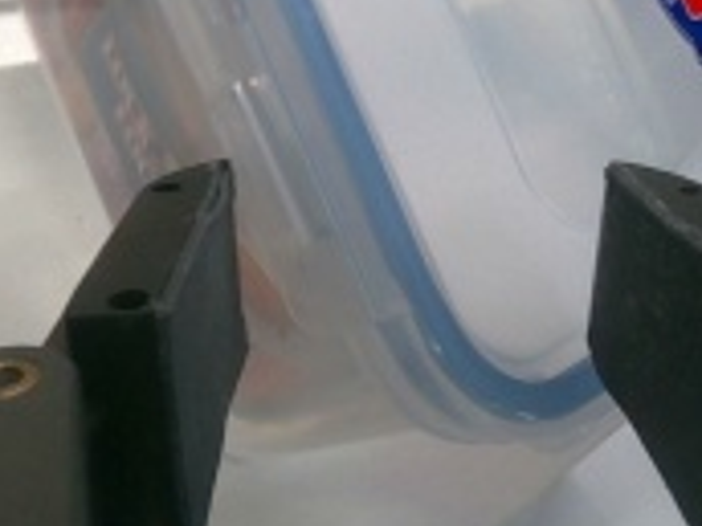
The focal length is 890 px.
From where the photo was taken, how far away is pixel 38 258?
0.39m

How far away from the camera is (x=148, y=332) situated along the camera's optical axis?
0.08 metres

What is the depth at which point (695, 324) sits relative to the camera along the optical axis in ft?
0.28

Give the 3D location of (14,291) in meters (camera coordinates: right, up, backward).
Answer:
(-0.143, -0.012, -0.378)

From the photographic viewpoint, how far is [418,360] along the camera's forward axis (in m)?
0.11

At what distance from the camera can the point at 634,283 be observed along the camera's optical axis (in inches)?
3.82

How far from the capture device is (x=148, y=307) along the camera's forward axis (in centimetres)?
7.6

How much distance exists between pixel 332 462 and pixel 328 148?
295 mm

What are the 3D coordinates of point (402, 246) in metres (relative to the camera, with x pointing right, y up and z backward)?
(0.006, 0.002, -0.106)

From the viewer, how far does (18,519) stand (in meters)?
0.06

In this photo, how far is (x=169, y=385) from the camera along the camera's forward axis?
0.08 meters

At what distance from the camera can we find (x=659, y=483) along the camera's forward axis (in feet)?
1.58

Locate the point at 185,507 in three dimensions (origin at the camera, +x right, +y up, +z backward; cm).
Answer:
(-1.5, -2.2, -8.1)
